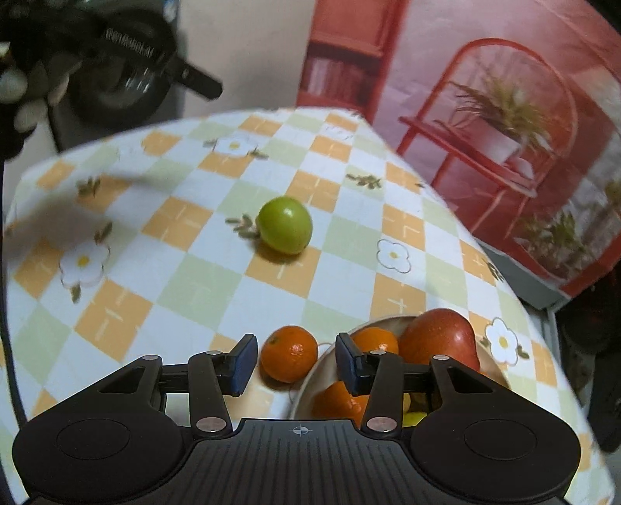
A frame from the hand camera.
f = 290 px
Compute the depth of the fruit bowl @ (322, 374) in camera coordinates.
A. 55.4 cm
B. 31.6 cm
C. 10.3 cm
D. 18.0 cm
D. 18.0 cm
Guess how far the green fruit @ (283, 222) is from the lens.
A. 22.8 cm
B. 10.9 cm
A. 22.8 cm
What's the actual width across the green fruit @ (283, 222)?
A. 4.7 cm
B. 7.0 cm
A. 4.7 cm
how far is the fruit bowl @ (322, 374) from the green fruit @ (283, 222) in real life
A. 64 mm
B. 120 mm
B. 120 mm
